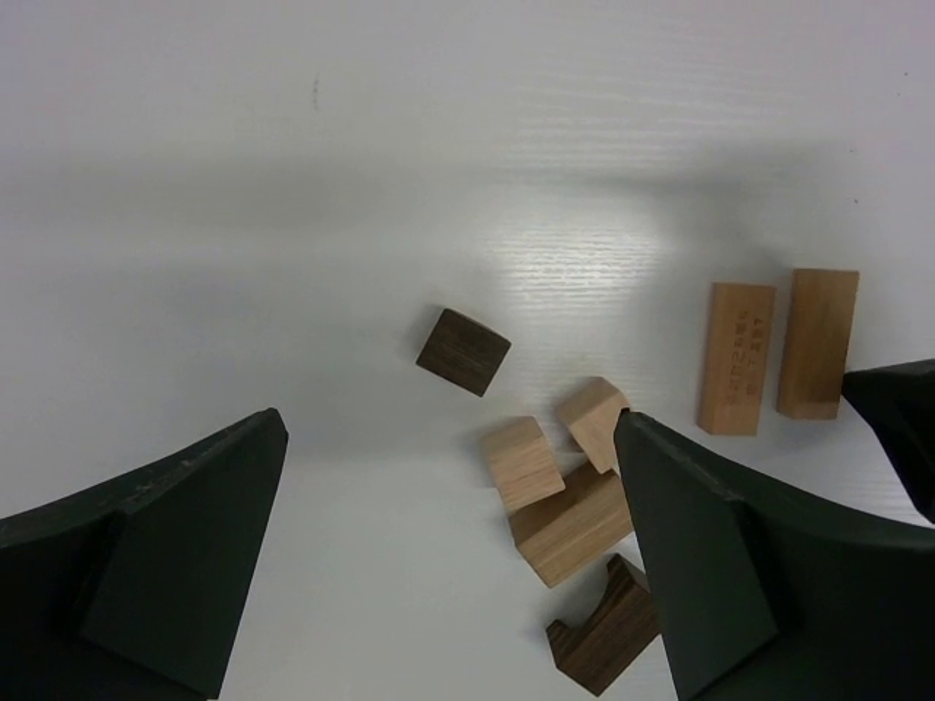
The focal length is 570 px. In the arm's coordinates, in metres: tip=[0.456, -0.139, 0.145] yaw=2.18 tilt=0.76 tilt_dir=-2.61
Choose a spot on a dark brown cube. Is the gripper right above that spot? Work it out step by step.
Dark brown cube: pixel (465, 351)
Spot straight below the gripper: (439, 363)
Error right in the picture ≈ 0.013 m
Error up in the picture ≈ 0.006 m
Picture right, in the arm's axes = (cos(yaw), sin(yaw)) = (cos(2.18), sin(2.18)) = (-0.572, 0.820)
Picture up, in the arm's axes = (-sin(yaw), cos(yaw)) = (-0.820, -0.572)
Move = error right × picture right + error up × picture up = 0.013 × (-0.572, 0.820) + 0.006 × (-0.820, -0.572) = (-0.012, 0.007) m
New position = tip + move = (0.456, -0.139) + (-0.012, 0.007) = (0.444, -0.132) m
Length of the move = √((-0.012)² + 0.007²) = 0.014 m
Lined up (within 0.02 m)? 0.014 < 0.02, so yes
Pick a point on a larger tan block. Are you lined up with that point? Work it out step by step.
Larger tan block: pixel (573, 523)
Spot straight below the gripper: (439, 363)
Error right in the picture ≈ 0.062 m
Error up in the picture ≈ -0.076 m
Picture right, in the arm's axes = (cos(yaw), sin(yaw)) = (cos(2.18), sin(2.18)) = (-0.572, 0.820)
Picture up, in the arm's axes = (-sin(yaw), cos(yaw)) = (-0.820, -0.572)
Move = error right × picture right + error up × picture up = 0.062 × (-0.572, 0.820) + (-0.076) × (-0.820, -0.572) = (0.027, 0.094) m
New position = tip + move = (0.456, -0.139) + (0.027, 0.094) = (0.483, -0.045) m
Length of the move = √(0.027² + 0.094²) = 0.098 m
Lined up (within 0.02 m)? 0.098 ≥ 0.02, so no
